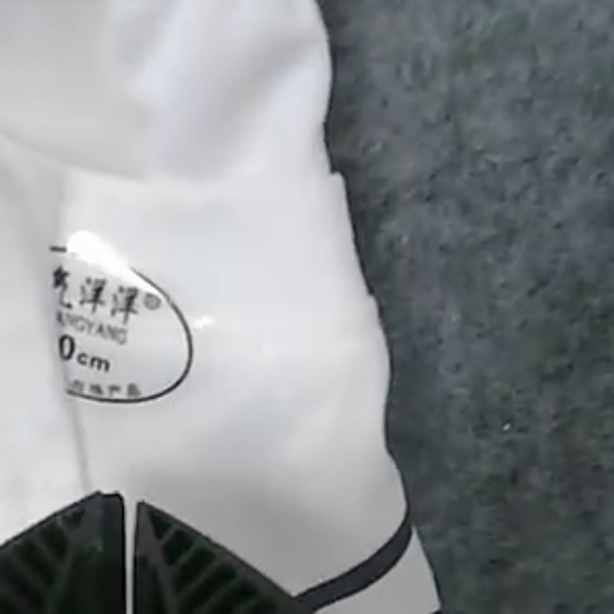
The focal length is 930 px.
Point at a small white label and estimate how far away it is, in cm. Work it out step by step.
Pixel: (125, 340)
Opposite edges: (55, 323), (181, 312)
Size in pixels = sqrt((181 - 55)^2 + (323 - 312)^2) = 126 px
True size: about 1.8 cm
Distance from the camera = focal length * true size / size in pixels = 930 * 1.8 / 126 = 13.3 cm
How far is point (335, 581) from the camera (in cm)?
14.0
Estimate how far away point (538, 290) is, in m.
0.155
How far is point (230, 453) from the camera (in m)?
0.136
